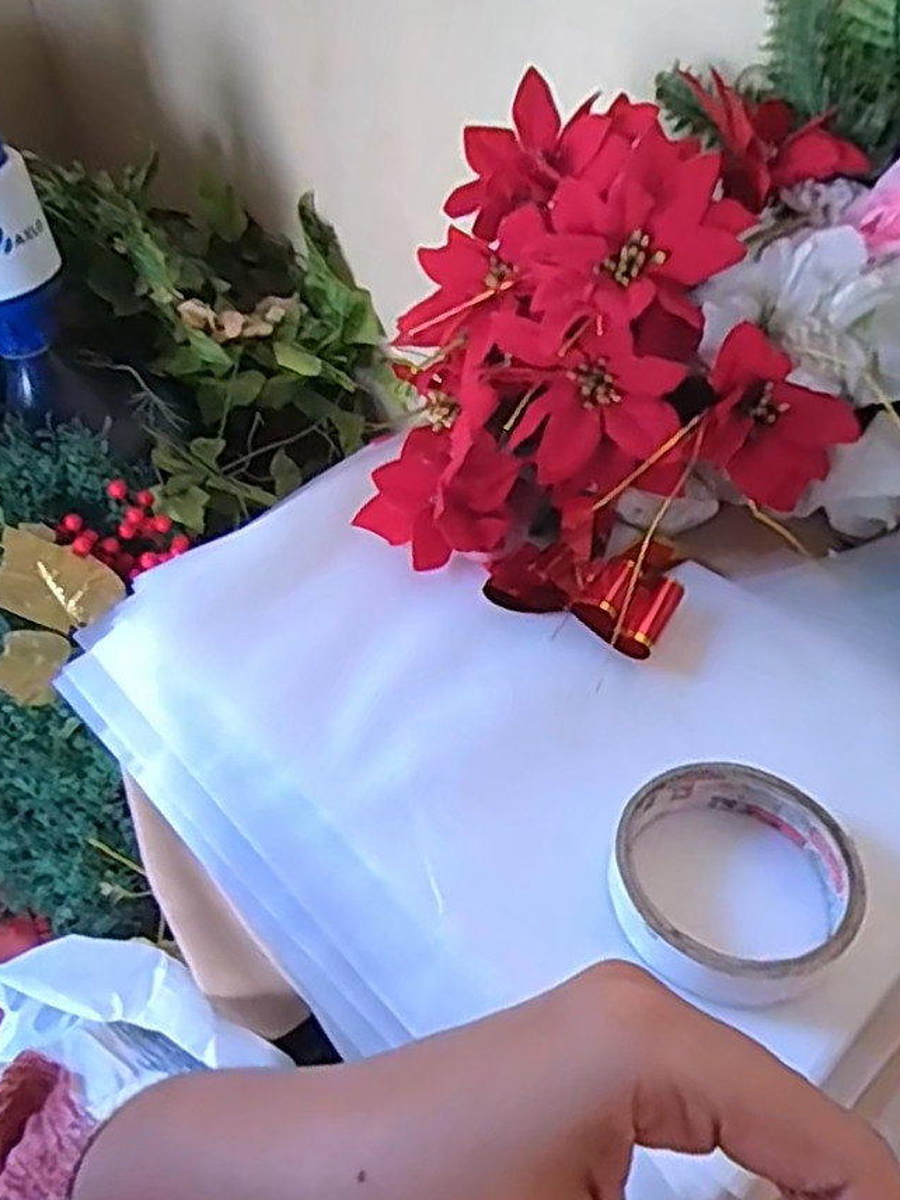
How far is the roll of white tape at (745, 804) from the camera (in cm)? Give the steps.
Opposite edges: (609, 884), (866, 884)
Real span ≈ 9.7 cm
Apparent span = 866 - 609 = 257 px
Focal length ≈ 930 px
Distance from the camera = focal length * real span / apparent span = 930 * 9.7 / 257 = 35.1 cm
